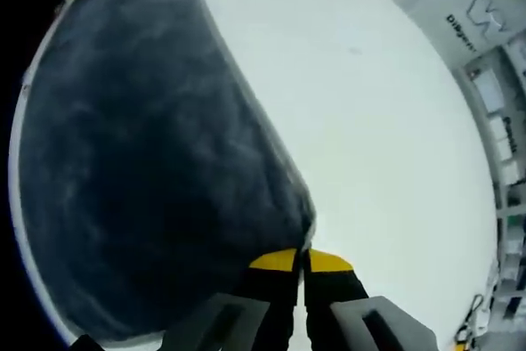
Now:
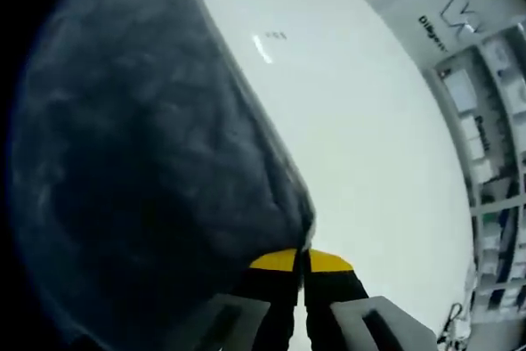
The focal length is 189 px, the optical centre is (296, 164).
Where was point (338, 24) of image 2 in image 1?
[389, 39]
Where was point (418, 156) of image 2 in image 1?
[453, 152]
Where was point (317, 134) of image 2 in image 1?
[392, 131]
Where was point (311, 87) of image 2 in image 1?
[385, 97]
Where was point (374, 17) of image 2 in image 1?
[410, 25]
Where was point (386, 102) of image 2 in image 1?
[430, 107]
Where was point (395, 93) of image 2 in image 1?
[435, 99]
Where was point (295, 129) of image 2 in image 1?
[381, 127]
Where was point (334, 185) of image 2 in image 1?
[404, 166]
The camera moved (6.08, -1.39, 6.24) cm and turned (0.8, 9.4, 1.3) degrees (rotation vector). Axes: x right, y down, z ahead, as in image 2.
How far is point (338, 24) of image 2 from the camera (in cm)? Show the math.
In image 1: (389, 39)
Lens distortion: too large to triangulate
Estimated depth ≈ 24.8 cm
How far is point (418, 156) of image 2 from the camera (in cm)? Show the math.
In image 1: (453, 152)
Lens distortion: too large to triangulate
Estimated depth ≈ 25.7 cm
